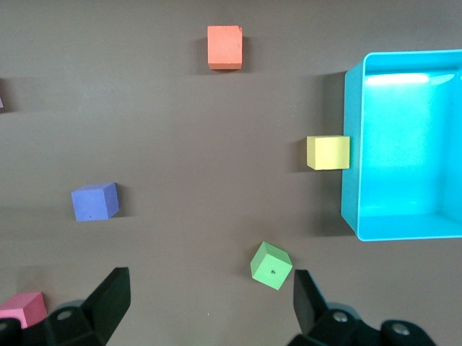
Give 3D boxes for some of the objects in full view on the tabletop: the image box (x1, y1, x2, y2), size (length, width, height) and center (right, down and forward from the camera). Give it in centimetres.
- orange cube: [207, 26, 243, 70], [6.6, 5.7, 6.2], [-1.0, -22.2, 50.7] cm
- yellow block: [307, 136, 350, 170], [6.9, 6.0, 6.2], [18.3, -4.3, 54.0] cm
- blue cube: [71, 182, 119, 221], [6.6, 6.5, 6.2], [-26.4, 5.3, 55.6] cm

